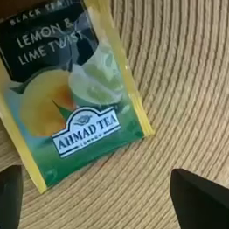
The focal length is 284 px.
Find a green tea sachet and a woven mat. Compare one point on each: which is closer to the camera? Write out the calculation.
Green tea sachet: pixel (59, 88), depth ~ 12.9 cm
Woven mat: pixel (195, 101), depth ~ 15.5 cm
Compare the depths: 12.9 < 15.5
Answer: green tea sachet
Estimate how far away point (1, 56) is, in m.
0.120
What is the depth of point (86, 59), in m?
0.130
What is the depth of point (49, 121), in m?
0.130
